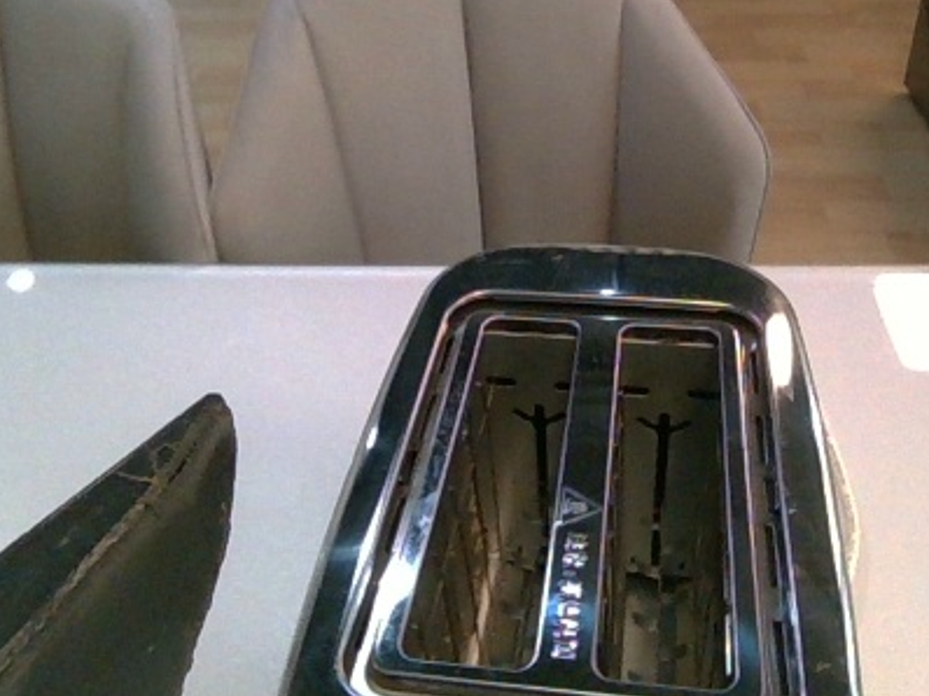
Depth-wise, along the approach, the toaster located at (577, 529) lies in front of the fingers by 112 mm.
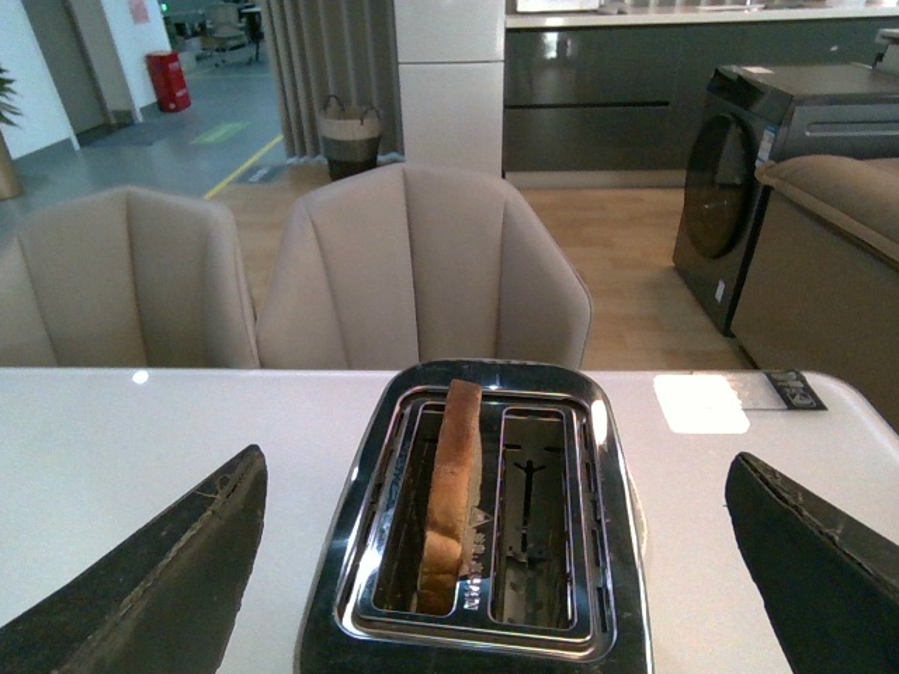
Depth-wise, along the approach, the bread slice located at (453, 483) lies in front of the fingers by 117 mm.
